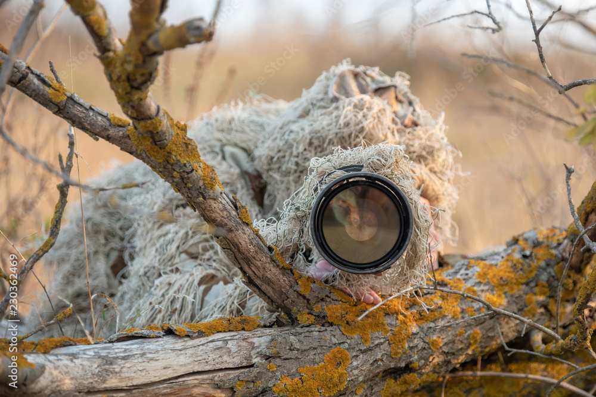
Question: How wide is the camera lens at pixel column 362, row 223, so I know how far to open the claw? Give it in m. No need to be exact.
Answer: 0.12

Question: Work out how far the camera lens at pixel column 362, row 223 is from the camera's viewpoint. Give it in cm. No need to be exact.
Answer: 60

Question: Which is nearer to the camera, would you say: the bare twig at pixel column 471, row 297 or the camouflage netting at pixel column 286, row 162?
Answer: bare twig

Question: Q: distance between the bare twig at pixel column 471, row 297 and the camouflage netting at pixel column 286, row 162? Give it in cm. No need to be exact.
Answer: 41

